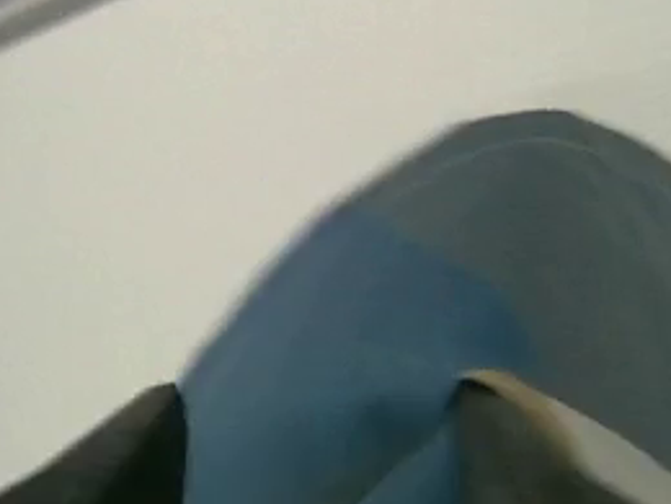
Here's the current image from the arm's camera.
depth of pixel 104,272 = 49cm
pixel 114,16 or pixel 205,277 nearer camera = pixel 205,277
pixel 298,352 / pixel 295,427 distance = 1cm
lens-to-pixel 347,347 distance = 15cm
